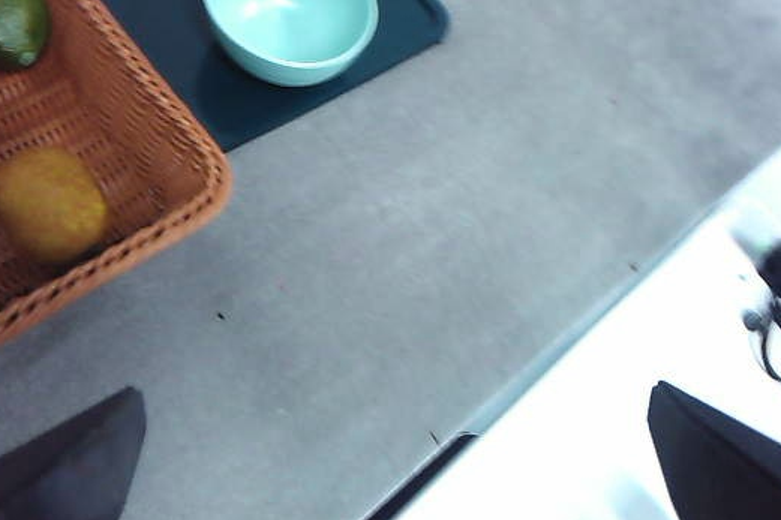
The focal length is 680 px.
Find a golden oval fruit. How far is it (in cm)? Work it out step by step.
Position in the image: (50, 201)
Edges: (18, 153), (81, 255)
Span in the image = sqrt((81 - 18)^2 + (255 - 153)^2) = 120 px
Physical span: about 6.7 cm
Distance = focal length * physical span / span in the image = 680 * 6.7 / 120 = 38.0 cm
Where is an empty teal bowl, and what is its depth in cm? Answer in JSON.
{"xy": [290, 5], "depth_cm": 53.4}
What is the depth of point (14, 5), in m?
0.409
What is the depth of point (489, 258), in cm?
50.8
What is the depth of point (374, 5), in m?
0.502
